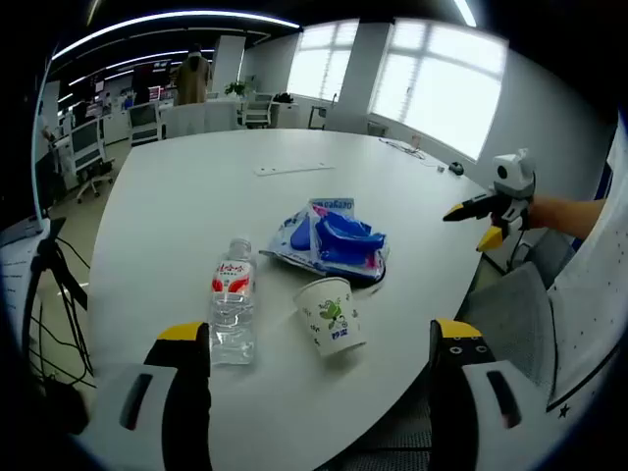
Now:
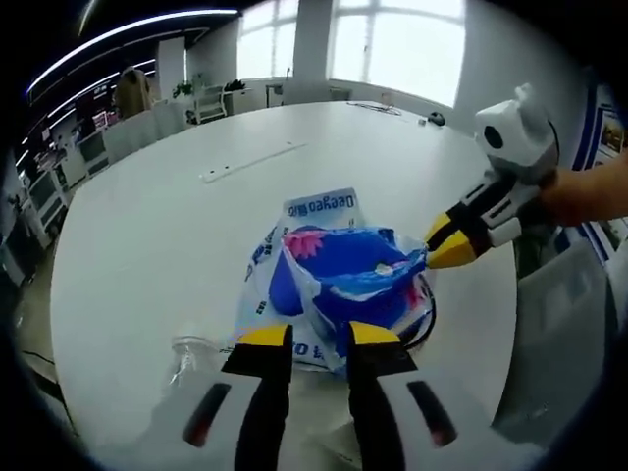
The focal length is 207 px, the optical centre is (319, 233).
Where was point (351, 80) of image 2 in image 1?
[390, 118]
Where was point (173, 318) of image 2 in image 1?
[224, 241]
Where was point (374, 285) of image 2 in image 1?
[346, 236]
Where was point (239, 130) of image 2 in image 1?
[283, 142]
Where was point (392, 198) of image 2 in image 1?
[383, 216]
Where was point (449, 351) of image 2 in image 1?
[392, 306]
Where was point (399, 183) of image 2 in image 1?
[393, 208]
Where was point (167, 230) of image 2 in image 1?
[226, 196]
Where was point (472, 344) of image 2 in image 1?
[412, 310]
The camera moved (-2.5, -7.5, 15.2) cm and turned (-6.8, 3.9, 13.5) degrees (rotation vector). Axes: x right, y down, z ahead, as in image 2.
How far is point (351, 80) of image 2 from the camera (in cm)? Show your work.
In image 1: (390, 118)
Lens distortion: too large to triangulate
Depth by eye: about 214.2 cm
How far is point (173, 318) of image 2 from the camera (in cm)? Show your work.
In image 1: (224, 241)
Lens distortion: too large to triangulate
Depth by eye: about 16.5 cm
